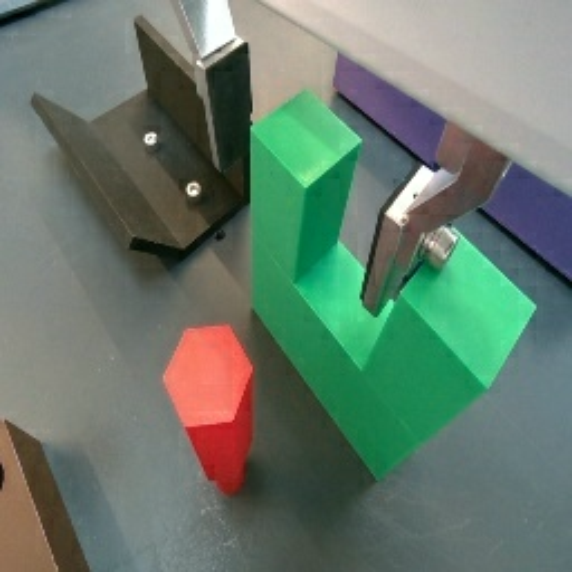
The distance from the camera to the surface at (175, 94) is 24 centimeters.
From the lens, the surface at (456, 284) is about 10 centimeters away.
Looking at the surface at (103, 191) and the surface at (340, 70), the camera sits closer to the surface at (103, 191).
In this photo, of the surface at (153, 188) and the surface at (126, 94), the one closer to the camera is the surface at (153, 188).
